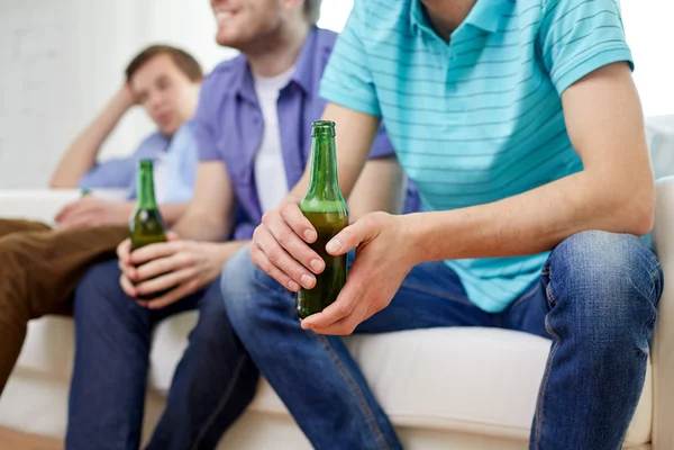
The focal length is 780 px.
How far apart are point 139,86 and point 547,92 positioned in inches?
63.9

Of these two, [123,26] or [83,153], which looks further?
[123,26]

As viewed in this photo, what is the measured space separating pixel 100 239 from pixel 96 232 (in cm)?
2

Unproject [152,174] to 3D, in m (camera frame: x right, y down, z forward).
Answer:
(-0.33, -0.09, 1.40)

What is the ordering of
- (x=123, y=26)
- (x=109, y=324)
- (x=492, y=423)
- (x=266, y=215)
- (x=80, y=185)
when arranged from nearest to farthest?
1. (x=266, y=215)
2. (x=492, y=423)
3. (x=109, y=324)
4. (x=80, y=185)
5. (x=123, y=26)

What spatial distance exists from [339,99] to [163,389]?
567 millimetres

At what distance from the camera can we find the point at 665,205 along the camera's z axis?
3.34ft

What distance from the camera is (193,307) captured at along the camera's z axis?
1.38m

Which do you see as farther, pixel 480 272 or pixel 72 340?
pixel 72 340

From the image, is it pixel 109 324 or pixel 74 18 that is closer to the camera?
pixel 109 324

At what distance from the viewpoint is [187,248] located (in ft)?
4.29

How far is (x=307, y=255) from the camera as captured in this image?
81 cm

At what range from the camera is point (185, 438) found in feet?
3.86

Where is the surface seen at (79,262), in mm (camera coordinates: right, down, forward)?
(-445, 65, 1351)

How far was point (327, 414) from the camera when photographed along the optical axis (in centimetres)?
106

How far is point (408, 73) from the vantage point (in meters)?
1.17

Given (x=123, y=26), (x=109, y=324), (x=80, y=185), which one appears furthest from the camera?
(x=123, y=26)

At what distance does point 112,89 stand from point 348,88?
250 centimetres

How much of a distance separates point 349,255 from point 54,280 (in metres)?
0.57

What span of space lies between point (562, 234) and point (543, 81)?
24 centimetres

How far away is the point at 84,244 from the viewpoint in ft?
4.55

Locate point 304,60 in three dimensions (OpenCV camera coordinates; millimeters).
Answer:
(-62, -319, 1519)

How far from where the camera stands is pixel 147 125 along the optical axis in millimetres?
3455
